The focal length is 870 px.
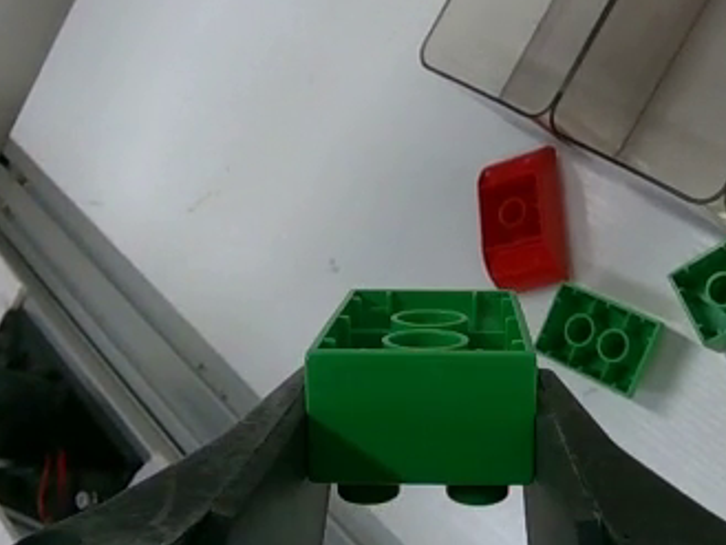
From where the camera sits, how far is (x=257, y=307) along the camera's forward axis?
1.623 feet

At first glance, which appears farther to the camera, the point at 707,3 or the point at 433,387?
the point at 707,3

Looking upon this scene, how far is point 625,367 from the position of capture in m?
0.326

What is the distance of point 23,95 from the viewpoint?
0.782m

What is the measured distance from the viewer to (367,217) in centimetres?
45.4

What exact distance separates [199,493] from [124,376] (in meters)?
0.493

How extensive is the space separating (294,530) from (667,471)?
0.247m

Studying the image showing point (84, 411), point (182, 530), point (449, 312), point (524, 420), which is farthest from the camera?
point (84, 411)

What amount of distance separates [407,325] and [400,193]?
0.304 meters

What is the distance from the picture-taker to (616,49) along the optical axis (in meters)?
0.376

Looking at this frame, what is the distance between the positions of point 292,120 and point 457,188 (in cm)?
13.4

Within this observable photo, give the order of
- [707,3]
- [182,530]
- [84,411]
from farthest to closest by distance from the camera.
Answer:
[84,411]
[707,3]
[182,530]

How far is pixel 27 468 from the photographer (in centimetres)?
58.3

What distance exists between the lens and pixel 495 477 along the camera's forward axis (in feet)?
0.401

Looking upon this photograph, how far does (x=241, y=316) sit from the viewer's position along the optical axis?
1.646ft

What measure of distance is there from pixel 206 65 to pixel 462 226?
24.9 centimetres

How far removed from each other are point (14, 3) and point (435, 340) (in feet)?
2.346

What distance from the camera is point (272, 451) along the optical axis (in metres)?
0.105

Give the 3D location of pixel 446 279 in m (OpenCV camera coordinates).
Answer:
(0.040, 0.003, 0.411)

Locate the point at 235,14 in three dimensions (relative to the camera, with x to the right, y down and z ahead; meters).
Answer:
(-0.081, -0.166, 0.570)

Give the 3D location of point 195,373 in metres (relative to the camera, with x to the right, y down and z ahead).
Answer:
(-0.097, 0.059, 0.520)

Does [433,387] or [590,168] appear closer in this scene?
[433,387]

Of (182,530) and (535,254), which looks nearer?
(182,530)
